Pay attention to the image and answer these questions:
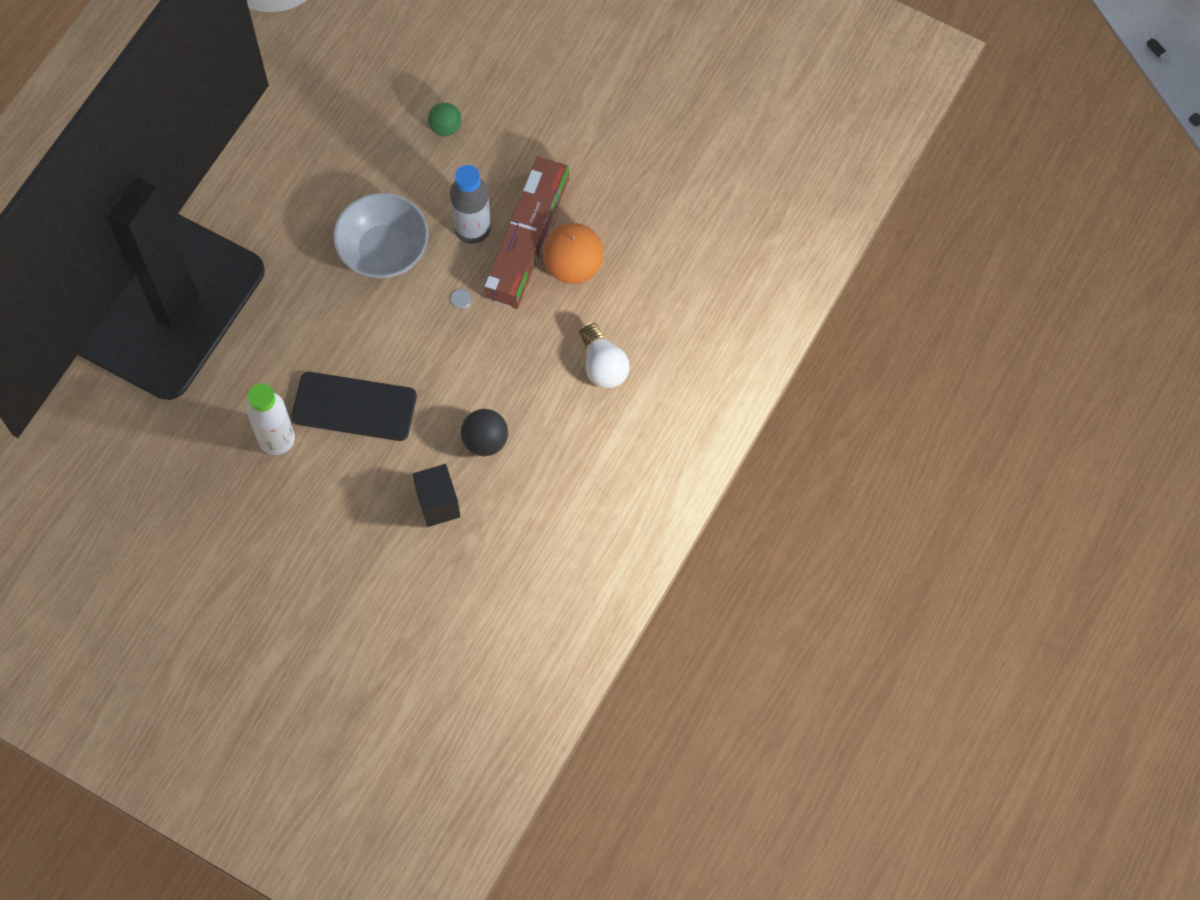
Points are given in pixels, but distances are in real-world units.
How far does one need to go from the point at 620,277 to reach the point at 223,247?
49.4 cm

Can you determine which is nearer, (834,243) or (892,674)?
(834,243)

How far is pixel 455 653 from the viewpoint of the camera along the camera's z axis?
2.387 meters

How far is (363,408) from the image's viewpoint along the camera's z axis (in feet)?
8.171

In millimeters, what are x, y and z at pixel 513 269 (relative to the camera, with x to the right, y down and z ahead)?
(-106, -220, 2529)

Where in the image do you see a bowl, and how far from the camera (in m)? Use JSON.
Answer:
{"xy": [381, 235], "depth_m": 2.582}

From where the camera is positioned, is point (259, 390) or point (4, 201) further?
point (4, 201)

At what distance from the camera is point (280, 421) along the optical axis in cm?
240.0

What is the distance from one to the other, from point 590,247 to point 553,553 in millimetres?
378

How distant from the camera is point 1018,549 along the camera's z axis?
3.083 metres

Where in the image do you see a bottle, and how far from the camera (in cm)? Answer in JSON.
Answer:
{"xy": [269, 420], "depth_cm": 238.6}

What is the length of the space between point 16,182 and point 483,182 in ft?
1.982

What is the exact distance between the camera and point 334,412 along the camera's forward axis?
248.8 cm

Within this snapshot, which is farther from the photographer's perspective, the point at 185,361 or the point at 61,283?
the point at 185,361

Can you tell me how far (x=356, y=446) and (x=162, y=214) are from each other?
1.182 feet

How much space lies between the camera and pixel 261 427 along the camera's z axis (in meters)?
2.397

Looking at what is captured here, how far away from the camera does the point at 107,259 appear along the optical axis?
232.7 centimetres

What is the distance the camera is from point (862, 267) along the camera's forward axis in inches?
128.11

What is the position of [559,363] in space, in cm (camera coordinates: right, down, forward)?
(-4.9, -10.5, 252.4)
